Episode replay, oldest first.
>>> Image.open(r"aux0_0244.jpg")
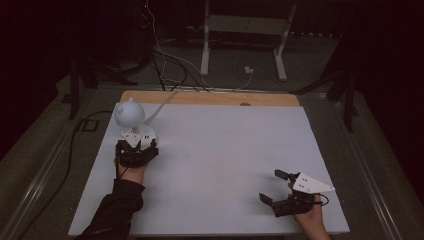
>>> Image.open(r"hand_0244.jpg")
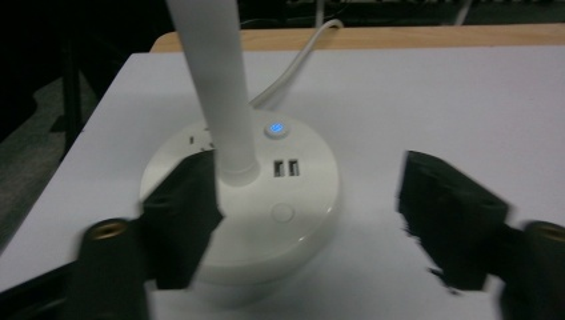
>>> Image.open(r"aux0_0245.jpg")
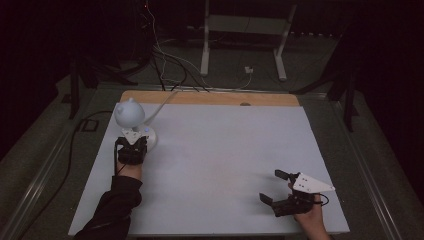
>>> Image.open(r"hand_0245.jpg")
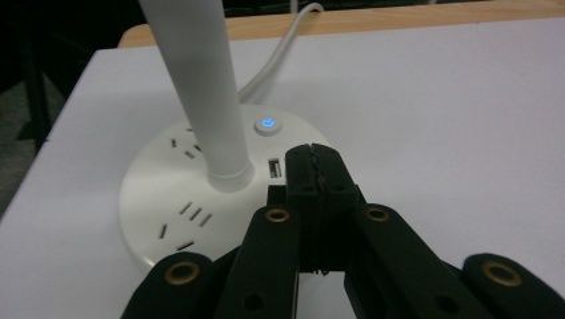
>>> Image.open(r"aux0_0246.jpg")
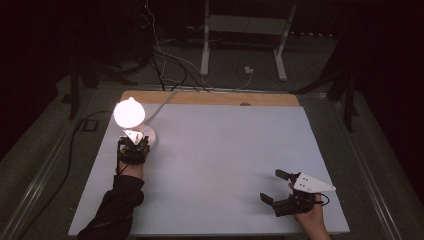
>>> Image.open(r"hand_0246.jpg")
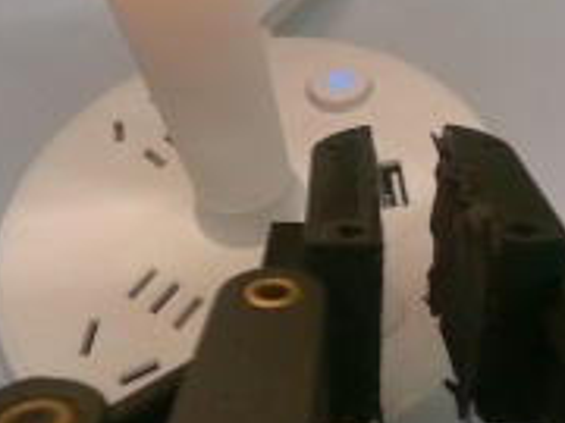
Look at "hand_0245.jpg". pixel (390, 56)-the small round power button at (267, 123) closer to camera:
the small round power button at (267, 123)
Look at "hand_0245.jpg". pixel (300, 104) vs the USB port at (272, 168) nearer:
the USB port at (272, 168)
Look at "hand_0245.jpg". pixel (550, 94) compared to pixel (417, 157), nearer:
pixel (417, 157)
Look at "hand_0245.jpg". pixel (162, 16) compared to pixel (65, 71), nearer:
pixel (162, 16)
